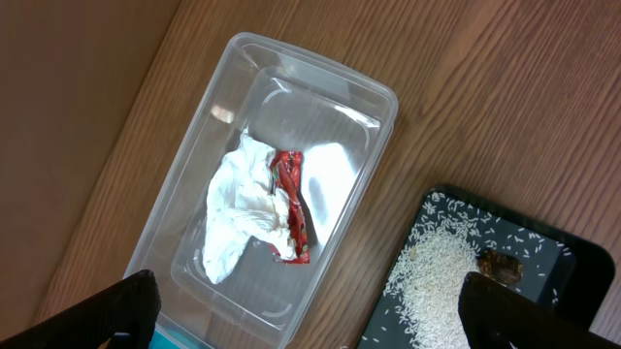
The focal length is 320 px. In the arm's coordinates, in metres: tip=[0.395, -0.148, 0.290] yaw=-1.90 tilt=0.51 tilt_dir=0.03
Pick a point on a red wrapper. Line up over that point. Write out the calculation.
Red wrapper: at (285, 166)
Spot straight below the gripper: (355, 212)
Offset right in the image ≈ -0.085 m
Offset up in the image ≈ 0.057 m
Image right, in the arm's axes = (cos(yaw), sin(yaw)) = (cos(-1.90), sin(-1.90)) = (-0.323, -0.946)
Image up, in the arm's axes = (-sin(yaw), cos(yaw)) = (0.946, -0.323)
Move = offset right · image right + offset up · image up = -0.085 · (-0.323, -0.946) + 0.057 · (0.946, -0.323) = (0.081, 0.062) m
Target = tip + move = (0.395, -0.148) + (0.081, 0.062) = (0.476, -0.086) m
Distance to move = √(0.081² + 0.062²) = 0.102 m
Lined up to begin with (within 0.02 m)? 0.102 ≥ 0.02, so no
